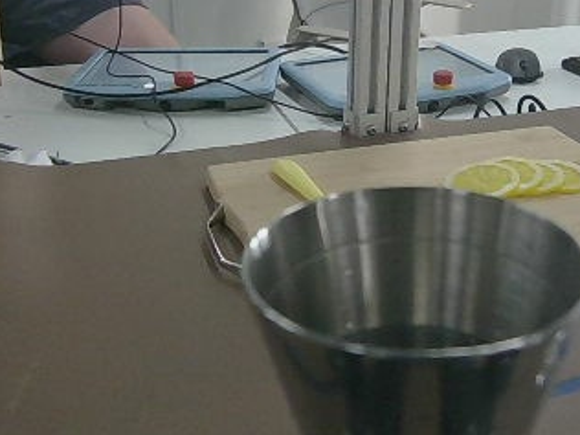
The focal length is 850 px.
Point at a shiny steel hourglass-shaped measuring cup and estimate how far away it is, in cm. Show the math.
Location: (410, 360)
Endpoints: (270, 356), (560, 356)
Apparent span = 560 - 270 = 290 px
Real span ≈ 6.4 cm
Depth = focal length × real span / apparent span = 850 × 6.4 / 290 = 18.8 cm
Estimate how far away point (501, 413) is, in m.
0.179
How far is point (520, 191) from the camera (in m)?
0.648
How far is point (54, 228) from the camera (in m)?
0.627
